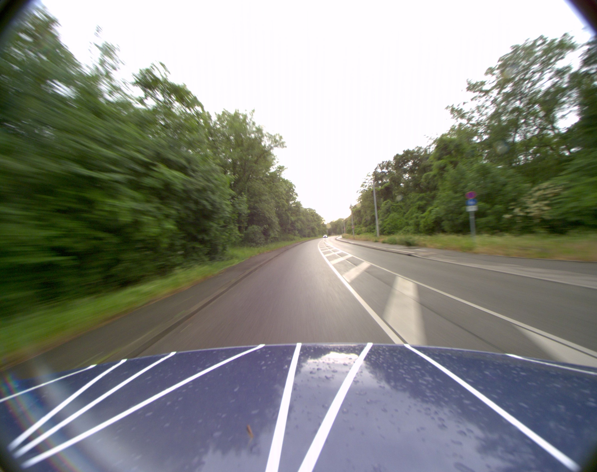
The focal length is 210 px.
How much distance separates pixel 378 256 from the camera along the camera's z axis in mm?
15125

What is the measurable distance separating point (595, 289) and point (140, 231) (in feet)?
39.9

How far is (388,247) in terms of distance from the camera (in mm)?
20396

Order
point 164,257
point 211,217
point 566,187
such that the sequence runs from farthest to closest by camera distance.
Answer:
1. point 566,187
2. point 211,217
3. point 164,257

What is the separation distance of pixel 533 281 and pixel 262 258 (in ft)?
42.1

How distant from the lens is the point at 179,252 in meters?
10.8

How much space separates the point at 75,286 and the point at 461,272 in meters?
12.1

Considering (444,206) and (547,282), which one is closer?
(547,282)

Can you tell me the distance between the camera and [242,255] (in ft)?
48.7

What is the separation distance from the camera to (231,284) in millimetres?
7417

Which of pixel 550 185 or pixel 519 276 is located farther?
pixel 550 185

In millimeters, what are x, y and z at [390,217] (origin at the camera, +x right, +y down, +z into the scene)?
(14124, -3309, 32724)

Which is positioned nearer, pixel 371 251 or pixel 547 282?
pixel 547 282

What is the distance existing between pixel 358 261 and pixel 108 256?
11.0m

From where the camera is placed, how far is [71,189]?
4868mm

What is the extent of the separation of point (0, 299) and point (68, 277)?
53.5 inches

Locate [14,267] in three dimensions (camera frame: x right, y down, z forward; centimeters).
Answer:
(-530, 54, 389)

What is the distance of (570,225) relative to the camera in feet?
43.1

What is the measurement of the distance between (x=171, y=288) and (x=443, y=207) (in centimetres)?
2032

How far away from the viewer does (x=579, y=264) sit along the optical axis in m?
7.96

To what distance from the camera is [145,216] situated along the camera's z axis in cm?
646

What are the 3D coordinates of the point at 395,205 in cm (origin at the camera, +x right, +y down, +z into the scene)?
(1676, -572, 3655)

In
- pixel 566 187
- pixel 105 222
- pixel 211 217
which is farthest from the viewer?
pixel 566 187
